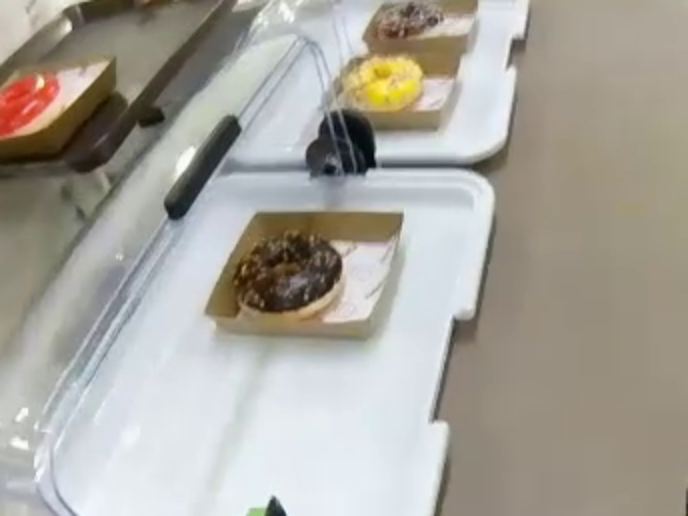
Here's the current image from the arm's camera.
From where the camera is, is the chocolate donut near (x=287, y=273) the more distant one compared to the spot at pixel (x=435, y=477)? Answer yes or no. yes
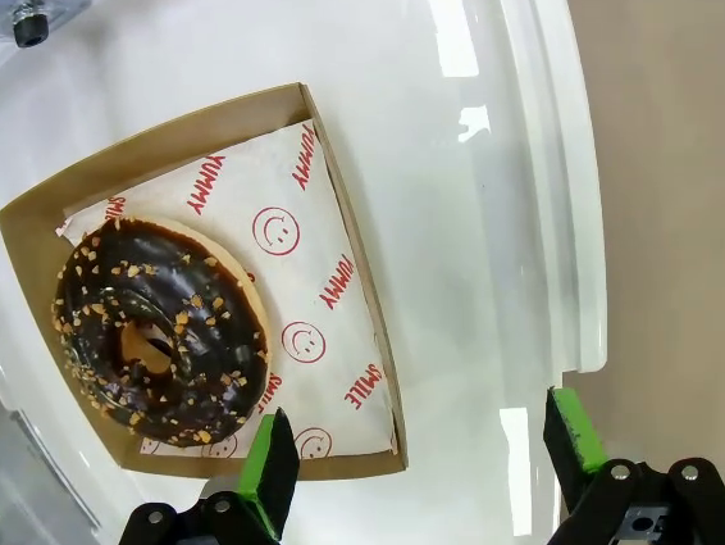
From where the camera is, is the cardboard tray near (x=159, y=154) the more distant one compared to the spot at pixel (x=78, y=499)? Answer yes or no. no
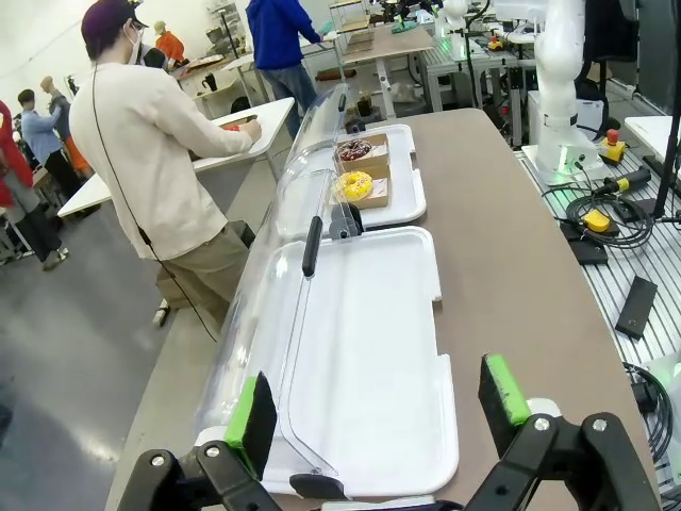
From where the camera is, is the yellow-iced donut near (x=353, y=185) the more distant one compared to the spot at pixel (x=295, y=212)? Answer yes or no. yes
